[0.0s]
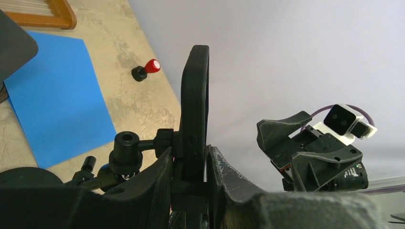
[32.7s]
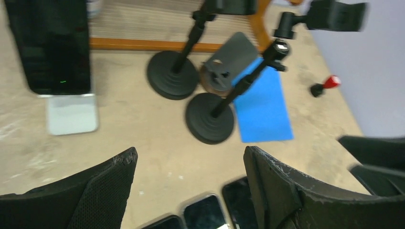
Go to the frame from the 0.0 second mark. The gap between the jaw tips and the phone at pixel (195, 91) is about 2.5 inches.
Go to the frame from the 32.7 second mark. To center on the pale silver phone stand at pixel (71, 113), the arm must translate left.
